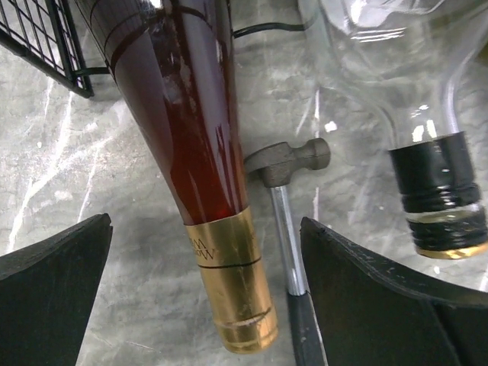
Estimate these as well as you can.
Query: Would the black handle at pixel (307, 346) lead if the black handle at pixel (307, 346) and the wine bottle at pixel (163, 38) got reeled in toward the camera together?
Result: No.
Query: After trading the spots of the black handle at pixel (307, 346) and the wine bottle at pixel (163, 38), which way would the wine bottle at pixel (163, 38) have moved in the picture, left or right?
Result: Right.
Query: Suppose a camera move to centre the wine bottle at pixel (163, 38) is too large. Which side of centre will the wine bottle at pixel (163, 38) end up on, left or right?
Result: Right.
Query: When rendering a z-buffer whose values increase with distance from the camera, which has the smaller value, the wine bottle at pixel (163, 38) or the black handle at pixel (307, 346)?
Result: The wine bottle.
